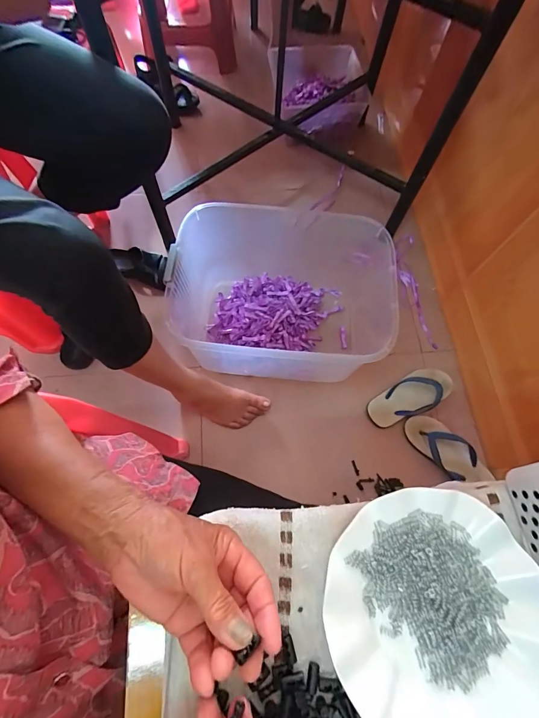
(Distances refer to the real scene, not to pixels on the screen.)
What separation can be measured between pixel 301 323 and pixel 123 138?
55.1 centimetres

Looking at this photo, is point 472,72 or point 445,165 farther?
point 445,165

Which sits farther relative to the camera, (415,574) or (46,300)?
(46,300)

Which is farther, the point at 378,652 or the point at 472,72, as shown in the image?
the point at 472,72

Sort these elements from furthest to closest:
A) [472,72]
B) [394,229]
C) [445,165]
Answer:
[394,229] > [445,165] > [472,72]

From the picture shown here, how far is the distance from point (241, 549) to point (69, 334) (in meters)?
0.45

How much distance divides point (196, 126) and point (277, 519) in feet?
4.52

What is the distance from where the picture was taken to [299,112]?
0.99m

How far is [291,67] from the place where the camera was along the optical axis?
1.11 metres

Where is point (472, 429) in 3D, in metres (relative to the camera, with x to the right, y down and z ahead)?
(0.512, 0.177, 0.858)

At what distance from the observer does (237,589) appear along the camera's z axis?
26.5 cm

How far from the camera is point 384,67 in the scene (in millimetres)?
1083

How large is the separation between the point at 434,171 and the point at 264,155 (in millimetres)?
472

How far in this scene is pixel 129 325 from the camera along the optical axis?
21.98 inches

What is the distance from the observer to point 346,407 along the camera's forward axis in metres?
0.87

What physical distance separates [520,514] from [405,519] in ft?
0.36

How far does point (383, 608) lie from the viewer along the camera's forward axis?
290mm

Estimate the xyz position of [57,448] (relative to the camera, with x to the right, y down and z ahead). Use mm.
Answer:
(-178, 75, 285)

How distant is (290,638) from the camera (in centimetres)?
28.1

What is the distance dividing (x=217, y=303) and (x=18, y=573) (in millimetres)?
766

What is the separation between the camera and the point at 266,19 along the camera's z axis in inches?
54.28

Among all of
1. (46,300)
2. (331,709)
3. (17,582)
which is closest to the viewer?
(17,582)

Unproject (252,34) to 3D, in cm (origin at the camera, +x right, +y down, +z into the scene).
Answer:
(-6.7, -130.5, 136.5)
